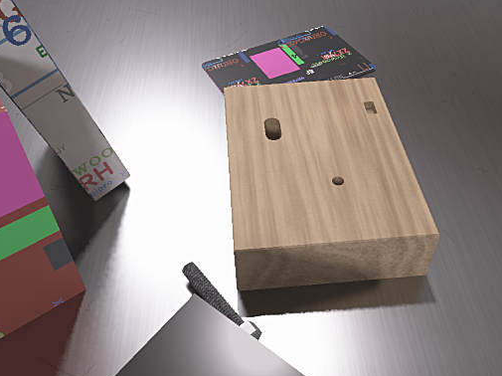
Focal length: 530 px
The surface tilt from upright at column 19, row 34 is 0°.
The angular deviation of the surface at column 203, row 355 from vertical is 90°.
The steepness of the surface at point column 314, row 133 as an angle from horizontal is 0°.
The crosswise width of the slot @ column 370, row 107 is 5 mm.
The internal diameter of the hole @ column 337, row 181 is 5 mm.
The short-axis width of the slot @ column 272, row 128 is 7 mm.
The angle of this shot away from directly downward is 42°.
